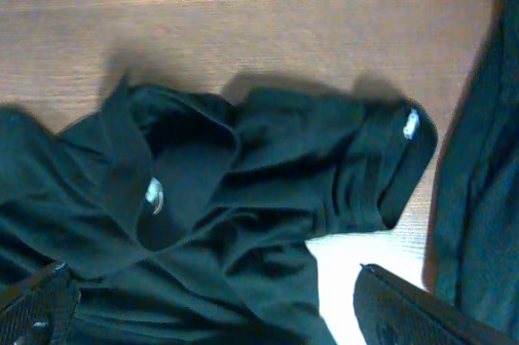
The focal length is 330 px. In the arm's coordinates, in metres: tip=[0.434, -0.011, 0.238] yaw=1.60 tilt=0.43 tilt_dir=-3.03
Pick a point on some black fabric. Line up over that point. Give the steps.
Black fabric: at (286, 168)
Spot straight below the gripper: (223, 198)
Gap right in the image ≈ 0.059 m
Gap up in the image ≈ 0.026 m
Image right, in the arm's axes = (cos(yaw), sin(yaw)) = (cos(1.60), sin(1.60)) = (-0.029, 1.000)
Image up, in the arm's axes = (-sin(yaw), cos(yaw)) = (-1.000, -0.029)
Move = gap right × image right + gap up × image up = 0.059 × (-0.029, 1.000) + 0.026 × (-1.000, -0.029) = (-0.028, 0.058) m
New position = tip + move = (0.434, -0.011) + (-0.028, 0.058) = (0.406, 0.047) m
Distance to move = √((-0.028)² + 0.058²) = 0.064 m
Lined up already (within 0.02 m)? 0.064 ≥ 0.02, so no
